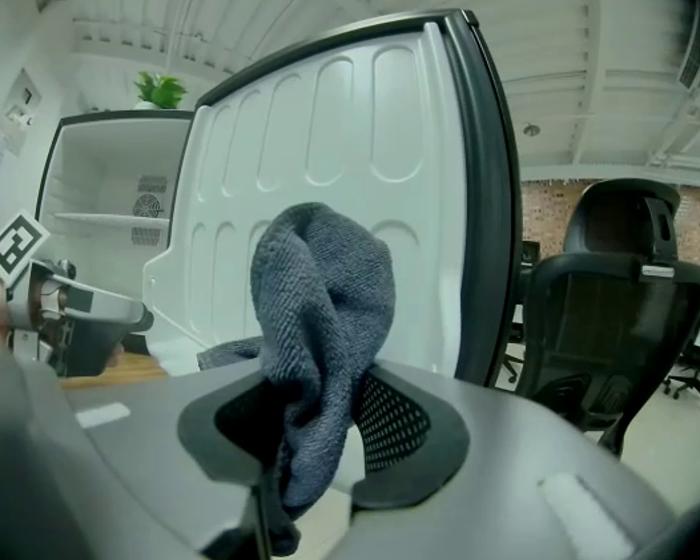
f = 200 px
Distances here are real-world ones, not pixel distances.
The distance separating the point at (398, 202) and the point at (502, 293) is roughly 9 centimeters.
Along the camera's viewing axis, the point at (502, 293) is 12 centimeters out.
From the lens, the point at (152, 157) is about 33 centimeters away.
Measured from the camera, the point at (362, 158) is 15 centimeters away.
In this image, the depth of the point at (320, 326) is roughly 7 centimeters.
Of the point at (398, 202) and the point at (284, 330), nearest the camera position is the point at (284, 330).
